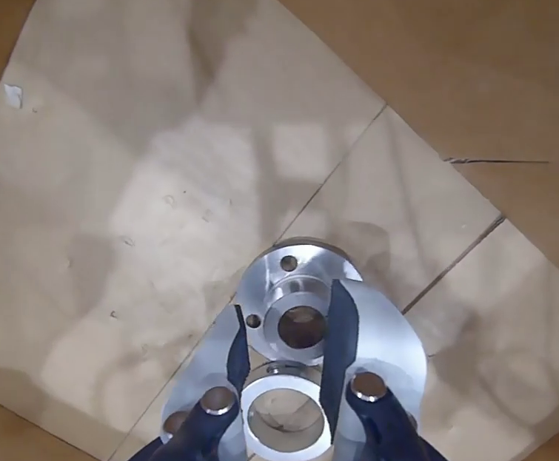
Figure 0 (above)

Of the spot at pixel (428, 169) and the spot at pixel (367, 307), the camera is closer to the spot at pixel (367, 307).
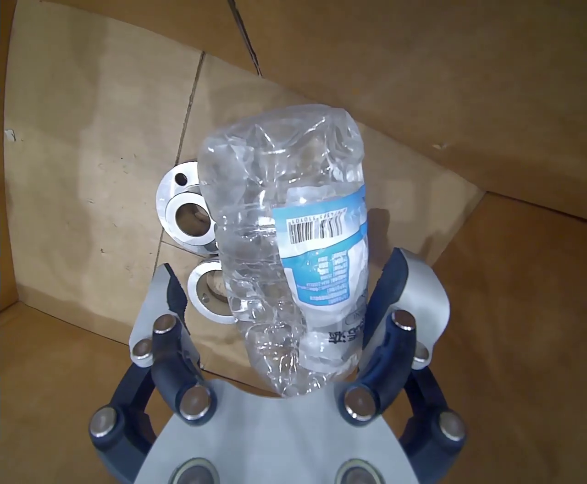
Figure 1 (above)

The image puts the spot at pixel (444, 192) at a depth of 0.130 metres.
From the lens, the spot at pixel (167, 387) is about 0.067 metres away.
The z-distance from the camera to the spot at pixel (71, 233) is 0.150 metres.
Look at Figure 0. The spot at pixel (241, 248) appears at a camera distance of 0.155 metres.
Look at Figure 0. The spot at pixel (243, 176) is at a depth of 0.150 metres.
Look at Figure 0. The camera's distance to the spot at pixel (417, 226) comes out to 0.146 metres.
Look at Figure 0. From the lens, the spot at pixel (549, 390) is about 0.153 metres away.
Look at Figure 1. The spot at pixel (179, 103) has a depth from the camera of 0.118 metres.
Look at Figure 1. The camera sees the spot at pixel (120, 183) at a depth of 0.136 metres.
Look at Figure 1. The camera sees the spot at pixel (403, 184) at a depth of 0.129 metres.
